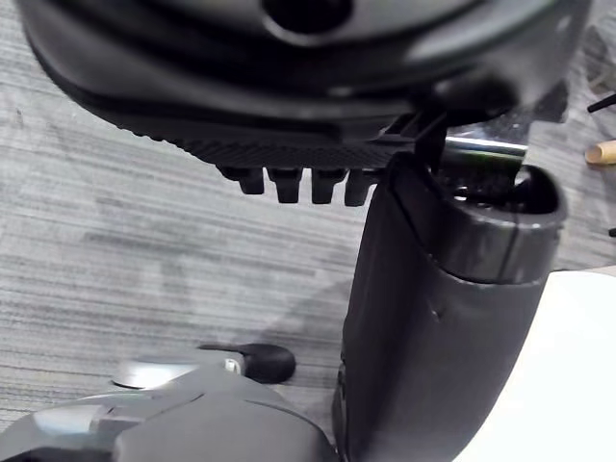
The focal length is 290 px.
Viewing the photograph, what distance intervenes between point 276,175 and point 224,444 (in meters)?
0.093

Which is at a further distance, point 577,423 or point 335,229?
point 335,229

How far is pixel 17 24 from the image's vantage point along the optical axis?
62.7 centimetres

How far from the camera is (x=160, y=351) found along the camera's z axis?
1.870ft

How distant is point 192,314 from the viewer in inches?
23.49

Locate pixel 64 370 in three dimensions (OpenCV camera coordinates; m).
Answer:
(-0.472, 0.227, 0.528)

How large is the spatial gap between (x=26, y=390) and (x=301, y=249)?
57.7cm

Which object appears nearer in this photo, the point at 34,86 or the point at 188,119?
the point at 188,119

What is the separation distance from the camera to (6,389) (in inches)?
19.72

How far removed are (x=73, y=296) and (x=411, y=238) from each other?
708 millimetres

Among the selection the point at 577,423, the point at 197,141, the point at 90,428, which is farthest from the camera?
the point at 577,423

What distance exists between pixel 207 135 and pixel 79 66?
0.069 feet

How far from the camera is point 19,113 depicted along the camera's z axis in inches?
23.30

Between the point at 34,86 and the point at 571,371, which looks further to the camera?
the point at 34,86

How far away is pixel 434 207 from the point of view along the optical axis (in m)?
0.047

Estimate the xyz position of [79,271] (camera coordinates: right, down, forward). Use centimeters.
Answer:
(-46.9, 4.7, 56.3)

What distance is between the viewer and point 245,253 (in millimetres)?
644

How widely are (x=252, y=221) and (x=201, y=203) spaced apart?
0.118 metres

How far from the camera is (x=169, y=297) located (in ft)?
1.944

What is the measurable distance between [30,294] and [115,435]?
0.649 meters

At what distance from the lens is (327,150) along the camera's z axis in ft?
0.220

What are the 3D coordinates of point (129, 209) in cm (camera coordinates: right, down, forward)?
(-39.8, -8.1, 60.5)

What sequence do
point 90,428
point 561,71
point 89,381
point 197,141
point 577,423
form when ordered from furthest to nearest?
point 89,381 > point 577,423 > point 90,428 > point 197,141 > point 561,71
